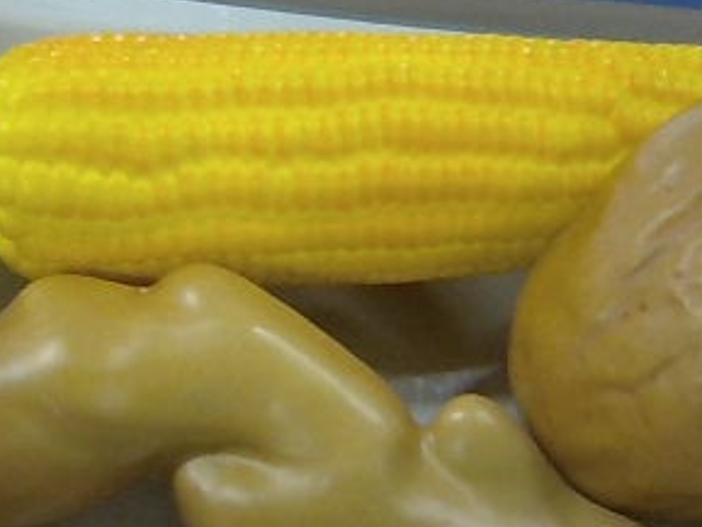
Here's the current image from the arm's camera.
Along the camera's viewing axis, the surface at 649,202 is 18cm out.
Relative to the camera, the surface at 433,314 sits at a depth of 23cm.
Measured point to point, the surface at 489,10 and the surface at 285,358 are 13cm apart.
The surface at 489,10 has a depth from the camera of 28cm.
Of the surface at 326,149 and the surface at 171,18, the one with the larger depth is the surface at 171,18.
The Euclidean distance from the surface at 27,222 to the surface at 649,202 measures 10cm.
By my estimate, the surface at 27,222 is 19cm from the camera.
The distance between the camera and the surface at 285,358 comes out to 18cm.
